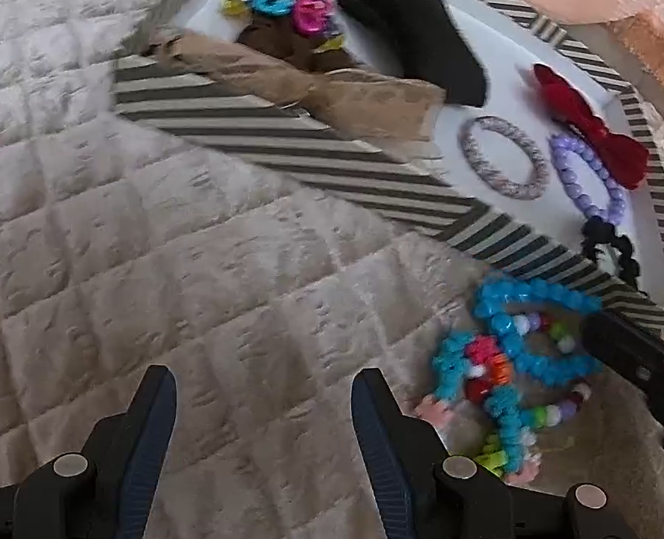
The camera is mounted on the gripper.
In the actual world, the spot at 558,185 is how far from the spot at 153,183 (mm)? About 229 mm.
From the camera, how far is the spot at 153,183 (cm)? About 16 cm.
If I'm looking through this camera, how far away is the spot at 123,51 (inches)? About 5 in.
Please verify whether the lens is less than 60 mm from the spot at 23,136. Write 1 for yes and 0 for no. 0
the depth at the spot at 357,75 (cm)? About 17 cm.
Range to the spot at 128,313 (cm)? About 14 cm.
